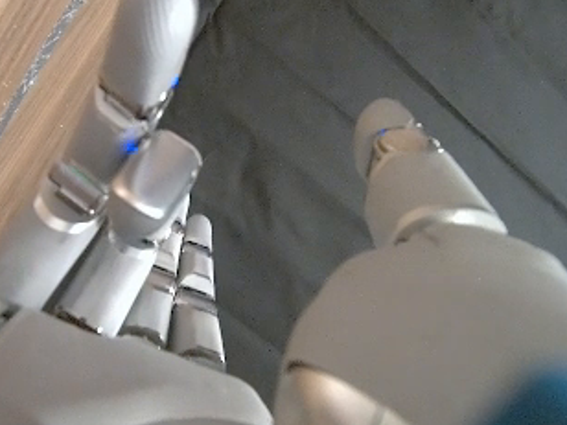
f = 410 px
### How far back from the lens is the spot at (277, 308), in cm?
57.9 centimeters

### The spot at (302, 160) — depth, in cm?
56.4 centimeters

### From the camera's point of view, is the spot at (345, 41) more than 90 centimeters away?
no

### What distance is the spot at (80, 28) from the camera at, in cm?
28.9 centimeters

